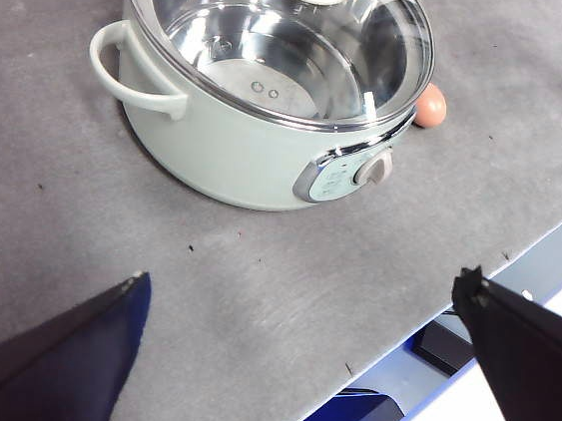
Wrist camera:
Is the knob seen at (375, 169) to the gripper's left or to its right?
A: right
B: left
A: right
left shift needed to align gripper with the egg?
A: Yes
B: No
B: No
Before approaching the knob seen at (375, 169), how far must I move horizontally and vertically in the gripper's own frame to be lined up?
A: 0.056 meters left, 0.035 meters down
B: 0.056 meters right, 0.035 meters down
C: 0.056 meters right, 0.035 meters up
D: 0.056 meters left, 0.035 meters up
B: 0.056 meters right, 0.035 meters down
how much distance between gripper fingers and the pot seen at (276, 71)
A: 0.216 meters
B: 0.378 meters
B: 0.378 meters
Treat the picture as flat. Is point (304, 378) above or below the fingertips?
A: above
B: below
B: below
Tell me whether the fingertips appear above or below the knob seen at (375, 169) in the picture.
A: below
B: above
A: below
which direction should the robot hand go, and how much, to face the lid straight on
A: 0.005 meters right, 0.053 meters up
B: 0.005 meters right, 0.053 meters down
A: 0.005 meters right, 0.053 meters up
